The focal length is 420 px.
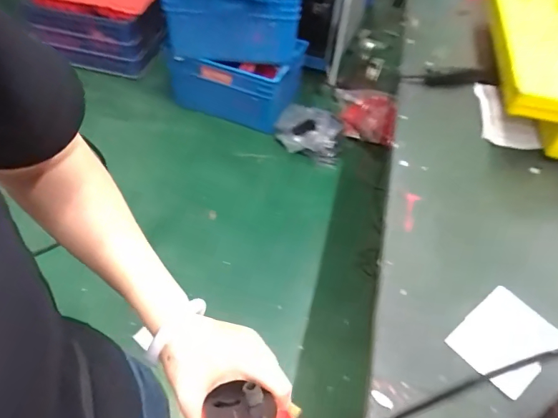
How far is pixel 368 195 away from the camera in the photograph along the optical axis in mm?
1638

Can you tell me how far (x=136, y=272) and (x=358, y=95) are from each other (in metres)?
1.570

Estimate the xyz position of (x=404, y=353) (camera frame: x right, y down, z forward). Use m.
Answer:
(0.174, 0.200, 0.587)

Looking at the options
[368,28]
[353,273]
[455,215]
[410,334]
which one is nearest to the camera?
[410,334]

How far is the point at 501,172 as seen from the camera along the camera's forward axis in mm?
802

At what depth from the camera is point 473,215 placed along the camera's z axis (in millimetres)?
742

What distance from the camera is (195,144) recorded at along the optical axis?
70.13 inches

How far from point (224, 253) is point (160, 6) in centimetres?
101.6

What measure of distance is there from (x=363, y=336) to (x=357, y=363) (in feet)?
0.274

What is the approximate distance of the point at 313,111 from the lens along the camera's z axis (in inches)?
70.27

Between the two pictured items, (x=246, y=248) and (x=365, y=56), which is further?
(x=365, y=56)

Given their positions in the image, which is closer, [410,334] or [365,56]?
[410,334]

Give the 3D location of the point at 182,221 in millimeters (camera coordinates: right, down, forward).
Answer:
(-364, 47, 1591)

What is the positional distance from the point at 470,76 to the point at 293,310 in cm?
86.3

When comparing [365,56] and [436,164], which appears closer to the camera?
[436,164]

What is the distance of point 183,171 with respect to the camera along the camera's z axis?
1.722m

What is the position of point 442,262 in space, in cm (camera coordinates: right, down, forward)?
(26.3, 8.6, 68.3)

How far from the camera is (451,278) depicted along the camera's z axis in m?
0.661

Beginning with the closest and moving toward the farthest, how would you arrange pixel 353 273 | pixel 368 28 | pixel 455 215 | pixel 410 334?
pixel 410 334 → pixel 455 215 → pixel 353 273 → pixel 368 28

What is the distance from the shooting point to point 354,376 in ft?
4.119

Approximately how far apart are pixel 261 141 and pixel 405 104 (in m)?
0.875

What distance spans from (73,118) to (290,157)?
5.058ft

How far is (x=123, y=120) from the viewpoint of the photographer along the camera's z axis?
187.5cm
